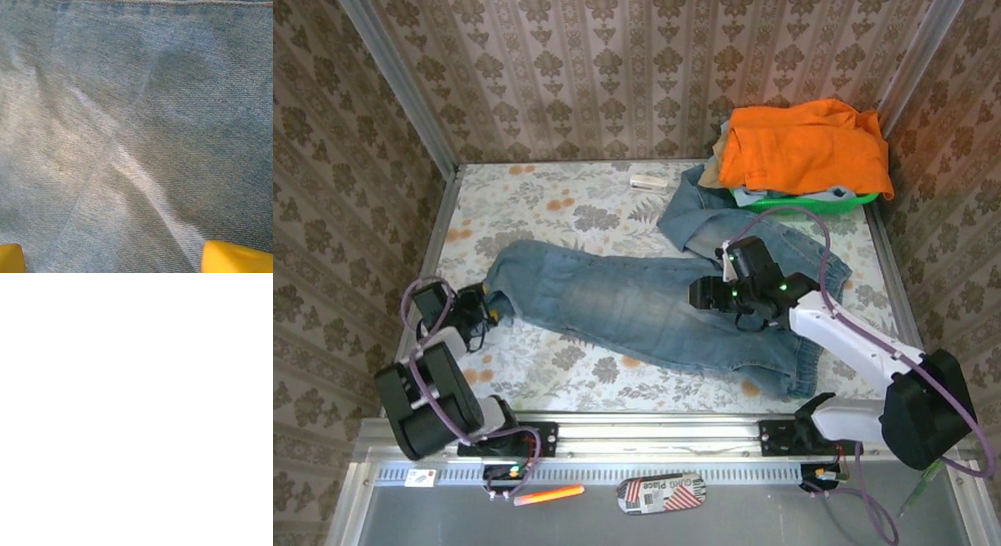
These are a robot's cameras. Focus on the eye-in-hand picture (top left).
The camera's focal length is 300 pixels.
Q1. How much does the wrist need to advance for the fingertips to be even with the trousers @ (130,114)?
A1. 13.5 centimetres

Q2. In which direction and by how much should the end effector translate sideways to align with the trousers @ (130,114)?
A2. 1.5 centimetres to the right

